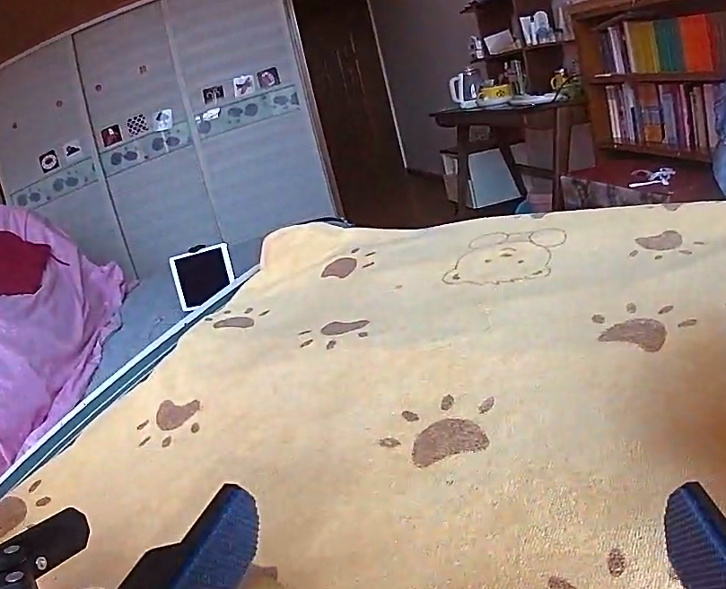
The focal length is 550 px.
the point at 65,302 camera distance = 73 inches.
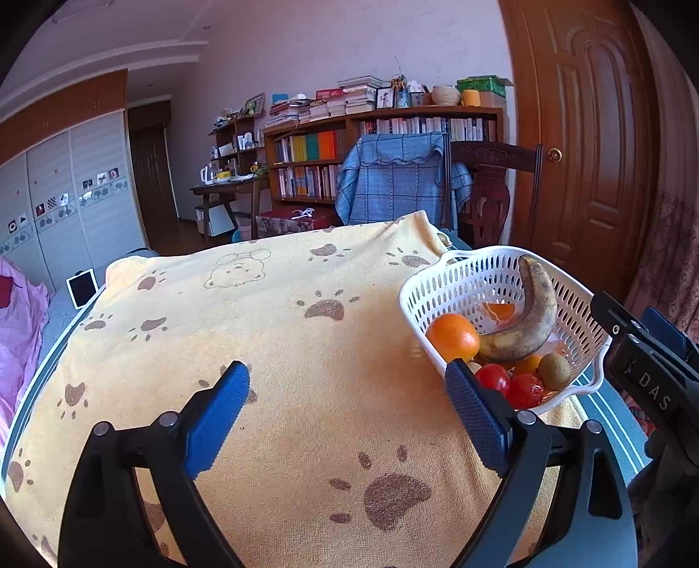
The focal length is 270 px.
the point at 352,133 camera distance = 52 inches.
